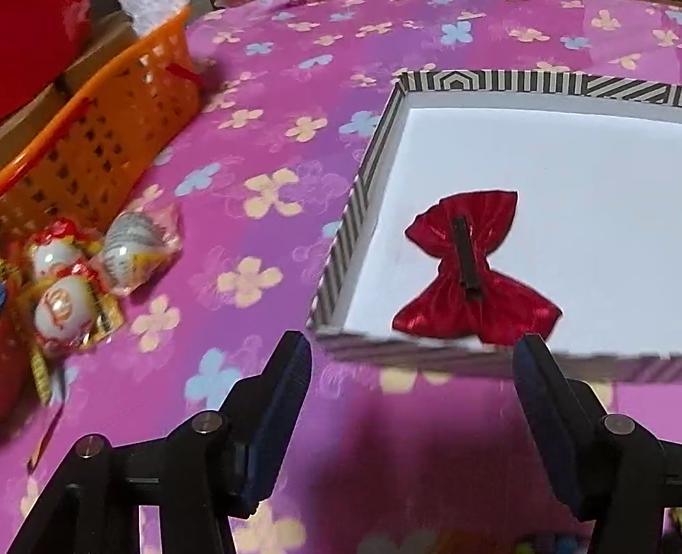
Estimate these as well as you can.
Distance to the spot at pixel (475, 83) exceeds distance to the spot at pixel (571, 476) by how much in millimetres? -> 224
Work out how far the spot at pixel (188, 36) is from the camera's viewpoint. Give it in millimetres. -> 562
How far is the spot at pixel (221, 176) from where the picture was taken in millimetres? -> 343
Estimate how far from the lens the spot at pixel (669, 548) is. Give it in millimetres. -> 110
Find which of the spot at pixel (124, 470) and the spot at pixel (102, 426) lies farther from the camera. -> spot at pixel (102, 426)
